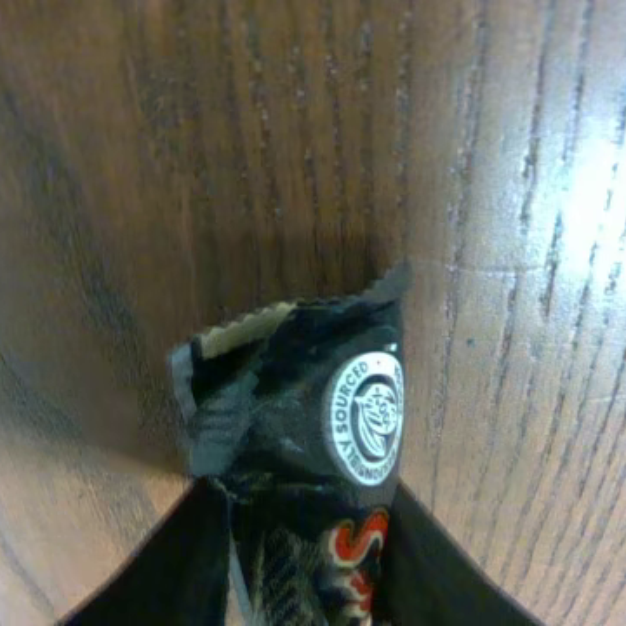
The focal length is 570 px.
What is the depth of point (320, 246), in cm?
7.3
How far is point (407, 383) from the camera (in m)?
0.085
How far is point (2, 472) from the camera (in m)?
0.108
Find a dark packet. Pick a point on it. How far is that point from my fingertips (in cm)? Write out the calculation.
Where the fingertips would meet: at (297, 517), depth: about 9.5 cm
Dark packet: at (287, 376), depth: about 7.0 cm
Forward = object depth - fingertip depth = 7.0 - 9.5 = -2.5 cm
Right of the fingertips: about -0.1 cm
Down from the fingertips: about -2.7 cm
Total distance = sqrt(forward^2 + right^2 + down^2) = sqrt((-2.5)^2 + (-0.1)^2 + (-2.7)^2) = 3.7 cm
